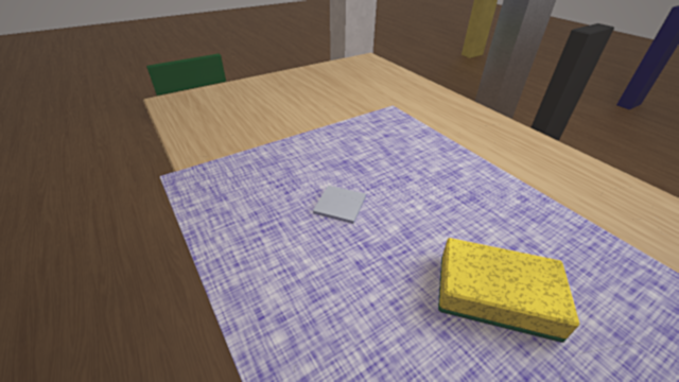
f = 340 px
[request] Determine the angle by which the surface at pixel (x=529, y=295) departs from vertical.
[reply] 90°
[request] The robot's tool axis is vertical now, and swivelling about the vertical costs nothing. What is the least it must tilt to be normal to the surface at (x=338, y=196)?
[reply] 0°
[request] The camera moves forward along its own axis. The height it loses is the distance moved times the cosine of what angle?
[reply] 50°
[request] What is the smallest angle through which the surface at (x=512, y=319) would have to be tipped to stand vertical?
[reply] 1°
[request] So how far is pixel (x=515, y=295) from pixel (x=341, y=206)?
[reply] 20 centimetres
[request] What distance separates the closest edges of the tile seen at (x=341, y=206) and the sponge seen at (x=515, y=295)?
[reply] 10 centimetres
